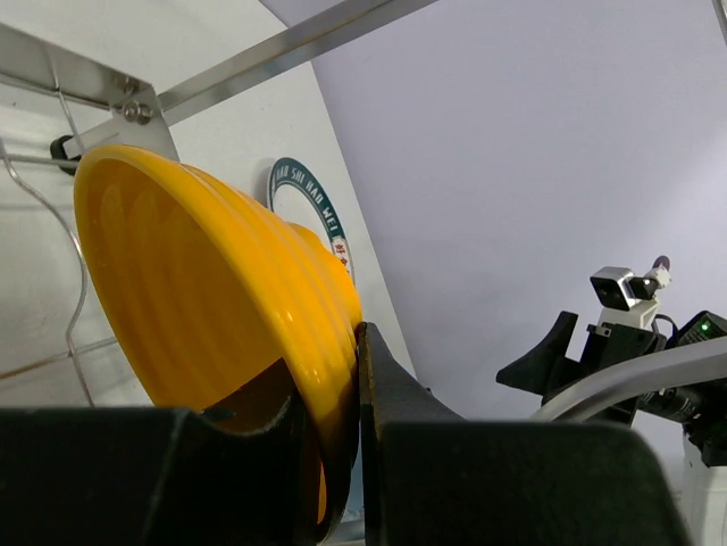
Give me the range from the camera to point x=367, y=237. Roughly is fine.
82 centimetres
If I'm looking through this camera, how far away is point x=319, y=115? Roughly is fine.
77 centimetres
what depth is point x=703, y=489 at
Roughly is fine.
51 centimetres
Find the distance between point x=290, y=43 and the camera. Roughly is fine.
21 centimetres
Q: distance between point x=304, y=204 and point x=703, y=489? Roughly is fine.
58 centimetres
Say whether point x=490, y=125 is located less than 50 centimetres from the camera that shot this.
Nope
